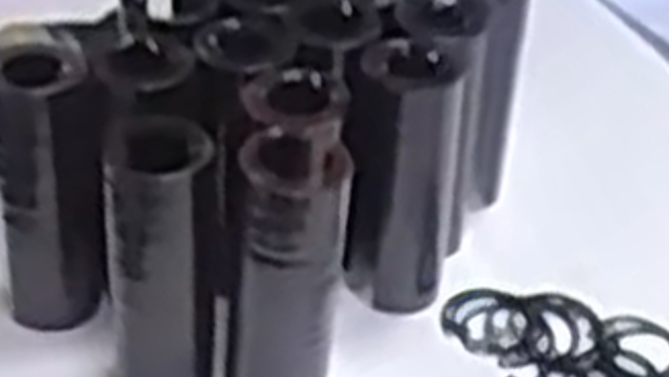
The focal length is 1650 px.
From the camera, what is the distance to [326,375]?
1.880 feet

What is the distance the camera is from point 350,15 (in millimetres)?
602

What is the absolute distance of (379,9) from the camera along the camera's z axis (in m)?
0.605

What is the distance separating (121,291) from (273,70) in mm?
92

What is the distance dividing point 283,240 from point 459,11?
5.68 inches

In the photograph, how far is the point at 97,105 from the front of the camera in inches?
21.65

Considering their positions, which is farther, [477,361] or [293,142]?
[477,361]

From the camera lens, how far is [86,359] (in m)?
0.591

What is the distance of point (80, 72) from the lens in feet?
1.837

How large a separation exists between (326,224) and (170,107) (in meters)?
0.070

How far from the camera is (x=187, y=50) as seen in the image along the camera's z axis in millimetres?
569

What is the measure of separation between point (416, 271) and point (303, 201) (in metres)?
0.112

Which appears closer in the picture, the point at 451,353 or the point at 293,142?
the point at 293,142

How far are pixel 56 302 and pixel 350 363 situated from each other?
110mm

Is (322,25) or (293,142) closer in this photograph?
(293,142)

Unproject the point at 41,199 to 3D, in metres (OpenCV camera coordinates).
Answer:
(-0.100, 0.004, 0.566)

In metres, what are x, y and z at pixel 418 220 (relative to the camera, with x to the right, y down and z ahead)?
(0.030, 0.011, 0.595)

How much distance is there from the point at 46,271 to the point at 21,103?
0.076 metres

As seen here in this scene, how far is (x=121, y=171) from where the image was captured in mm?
508

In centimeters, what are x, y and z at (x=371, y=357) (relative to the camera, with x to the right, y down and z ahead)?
(1.4, 6.2, 60.6)

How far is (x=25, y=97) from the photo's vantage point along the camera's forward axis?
53.9 cm
